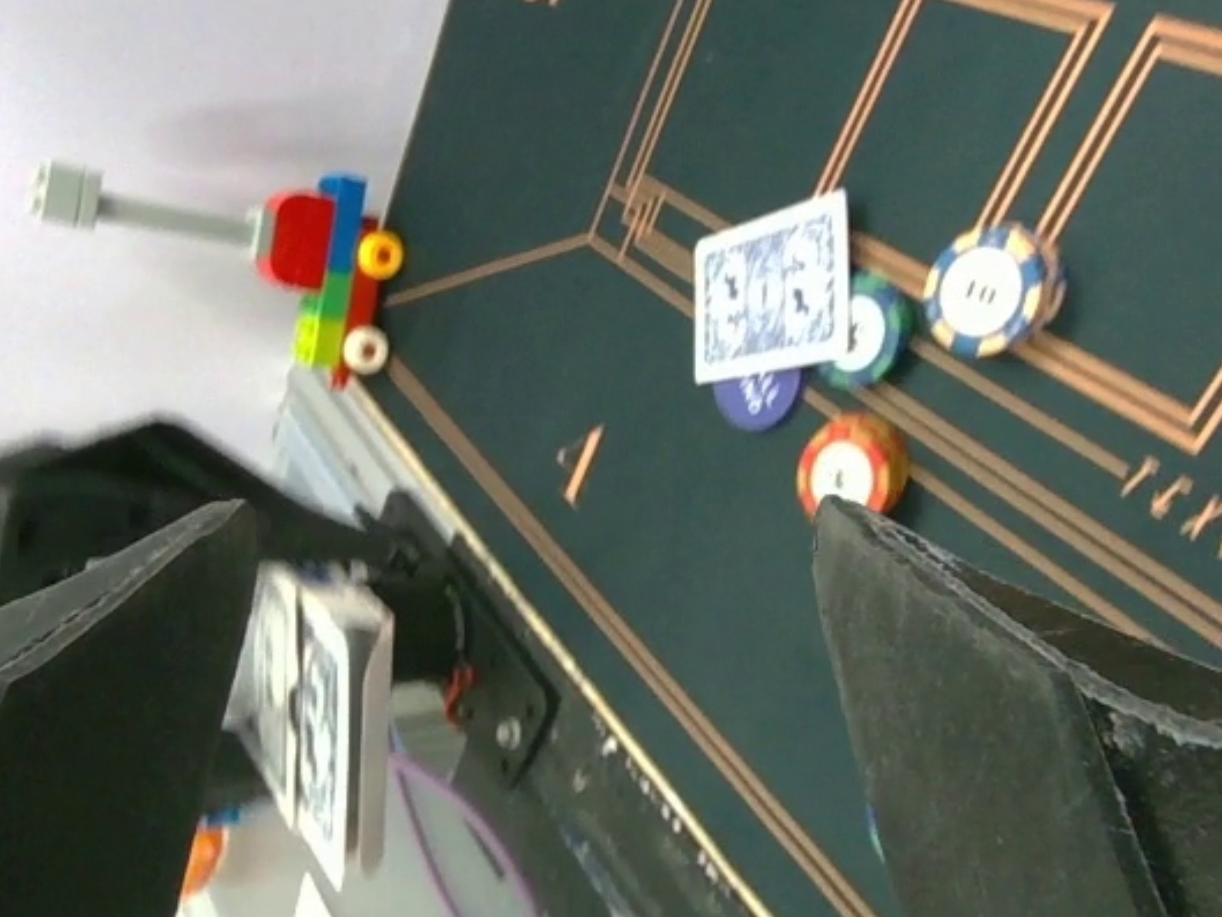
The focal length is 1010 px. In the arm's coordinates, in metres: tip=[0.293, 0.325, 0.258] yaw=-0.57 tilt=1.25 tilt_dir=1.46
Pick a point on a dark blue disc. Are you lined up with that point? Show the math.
Dark blue disc: at (758, 396)
Where the gripper would land if lowered straight down: (1195, 585)
Gap right in the image ~ -0.152 m
Gap up in the image ~ 0.080 m
Image right, in the arm's axes = (cos(yaw), sin(yaw)) = (cos(-0.57), sin(-0.57)) = (0.842, -0.540)
Image up, in the arm's axes = (-sin(yaw), cos(yaw)) = (0.540, 0.842)
Move = gap right * image right + gap up * image up = -0.152 * (0.842, -0.540) + 0.080 * (0.540, 0.842) = (-0.085, 0.149) m
Goal = tip + move = (0.293, 0.325) + (-0.085, 0.149) = (0.208, 0.474) m
Distance to move = sqrt((-0.085)**2 + 0.149**2) = 0.172 m
Lined up (within 0.02 m)? 0.172 >= 0.02, so no
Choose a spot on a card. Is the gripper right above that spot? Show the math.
Card: at (772, 266)
Where the gripper would land if lowered straight down: (1195, 585)
Gap right in the image ~ -0.136 m
Gap up in the image ~ 0.130 m
Image right, in the arm's axes = (cos(yaw), sin(yaw)) = (cos(-0.57), sin(-0.57)) = (0.842, -0.540)
Image up, in the arm's axes = (-sin(yaw), cos(yaw)) = (0.540, 0.842)
Move = gap right * image right + gap up * image up = -0.136 * (0.842, -0.540) + 0.130 * (0.540, 0.842) = (-0.044, 0.183) m
Goal = tip + move = (0.293, 0.325) + (-0.044, 0.183) = (0.249, 0.508) m
Distance to move = sqrt((-0.044)**2 + 0.183**2) = 0.188 m
Lined up (within 0.02 m)? 0.188 >= 0.02, so no
